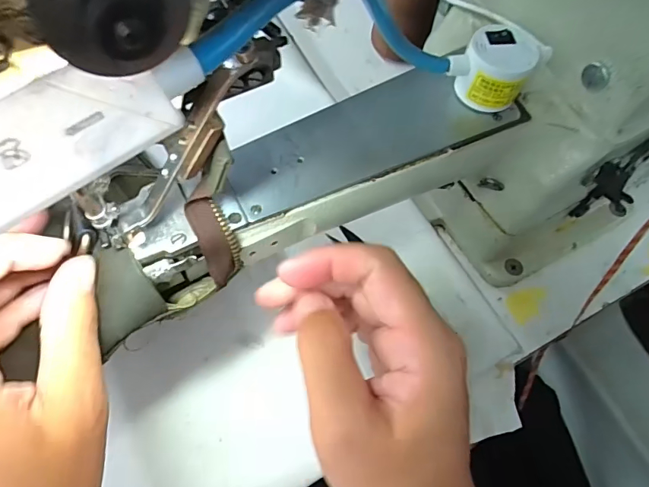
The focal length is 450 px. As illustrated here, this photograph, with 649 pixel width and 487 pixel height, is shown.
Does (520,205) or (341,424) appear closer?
(341,424)

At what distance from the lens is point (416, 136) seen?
0.811 ft

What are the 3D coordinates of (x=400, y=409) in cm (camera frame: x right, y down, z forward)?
(2.9, 6.4, 17.4)

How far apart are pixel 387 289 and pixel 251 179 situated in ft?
0.307

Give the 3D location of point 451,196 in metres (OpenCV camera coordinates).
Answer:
(0.103, -0.038, 0.368)

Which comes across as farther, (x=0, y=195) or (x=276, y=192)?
(x=276, y=192)

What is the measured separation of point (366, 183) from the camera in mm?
238

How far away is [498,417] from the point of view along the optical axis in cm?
34.8

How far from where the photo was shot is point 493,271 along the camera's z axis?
37.5cm

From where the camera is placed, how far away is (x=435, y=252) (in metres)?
0.361

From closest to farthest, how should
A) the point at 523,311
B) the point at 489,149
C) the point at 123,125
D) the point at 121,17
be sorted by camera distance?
the point at 121,17
the point at 123,125
the point at 489,149
the point at 523,311

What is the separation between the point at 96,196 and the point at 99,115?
9.5 cm

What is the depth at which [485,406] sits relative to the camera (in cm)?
34.6

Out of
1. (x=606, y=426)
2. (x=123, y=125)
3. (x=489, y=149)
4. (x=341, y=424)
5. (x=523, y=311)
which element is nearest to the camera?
(x=123, y=125)

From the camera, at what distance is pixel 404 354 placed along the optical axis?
0.589 feet

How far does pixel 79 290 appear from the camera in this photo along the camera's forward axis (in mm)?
193

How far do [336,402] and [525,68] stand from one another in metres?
0.191

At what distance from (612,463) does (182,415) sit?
21.95 inches

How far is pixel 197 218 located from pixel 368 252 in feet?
0.268

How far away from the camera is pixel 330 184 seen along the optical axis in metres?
0.232

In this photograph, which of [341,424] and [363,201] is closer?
[341,424]

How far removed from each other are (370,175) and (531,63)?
10.1 cm

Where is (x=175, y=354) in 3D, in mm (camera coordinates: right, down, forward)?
(-107, 81, 327)
